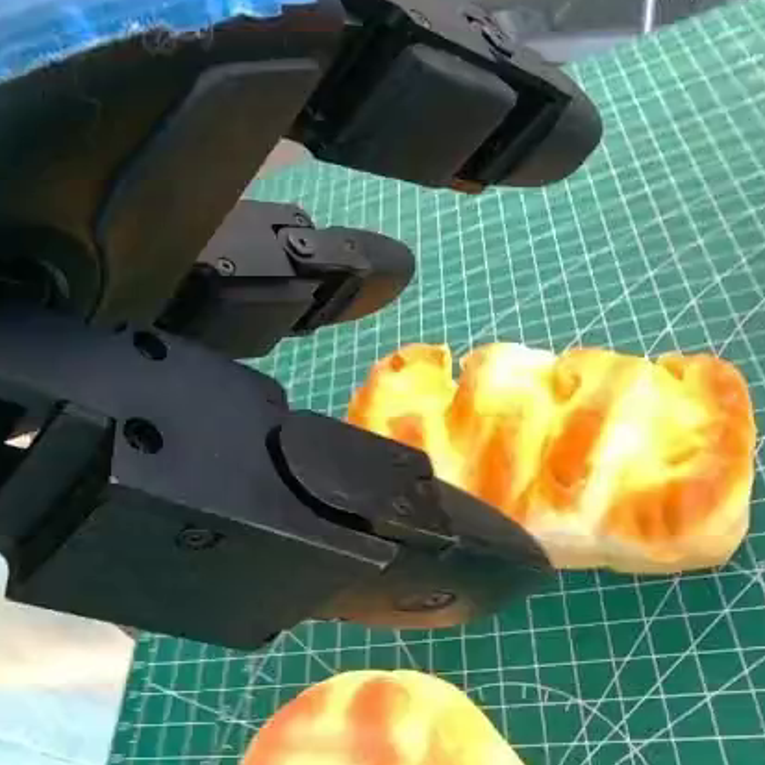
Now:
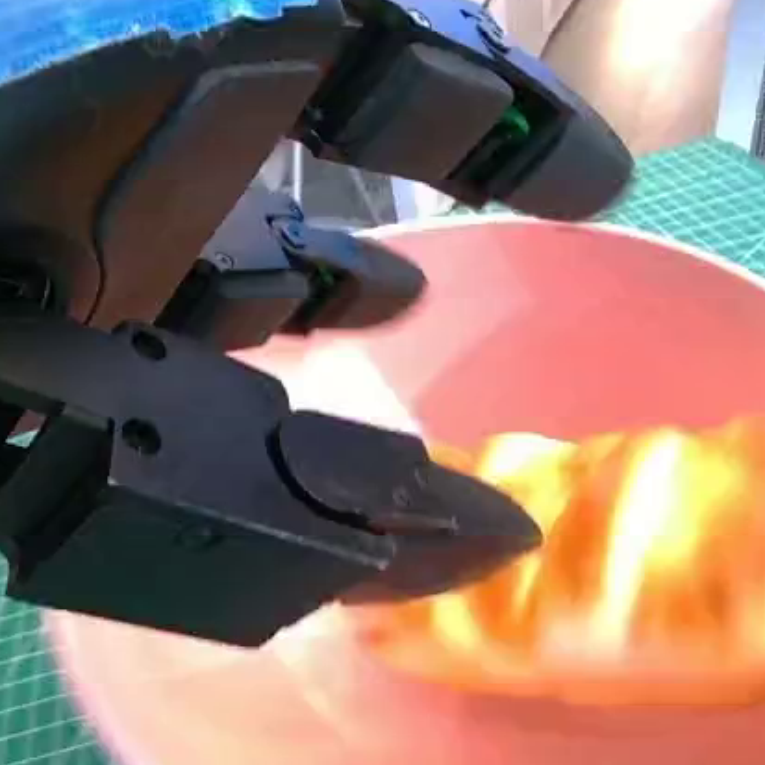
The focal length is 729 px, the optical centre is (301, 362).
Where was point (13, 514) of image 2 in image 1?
on the gripper
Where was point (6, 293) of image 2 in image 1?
on the gripper
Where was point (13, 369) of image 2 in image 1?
on the gripper
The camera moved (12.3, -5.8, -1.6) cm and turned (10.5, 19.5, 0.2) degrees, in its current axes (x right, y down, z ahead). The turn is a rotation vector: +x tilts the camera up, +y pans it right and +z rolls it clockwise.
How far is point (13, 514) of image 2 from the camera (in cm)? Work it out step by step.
Match in image 1: it moves with the camera, so can't triangulate
Depth ≈ 6.9 cm
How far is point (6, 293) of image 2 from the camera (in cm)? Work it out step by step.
Match in image 1: it moves with the camera, so can't triangulate
Depth ≈ 6.7 cm
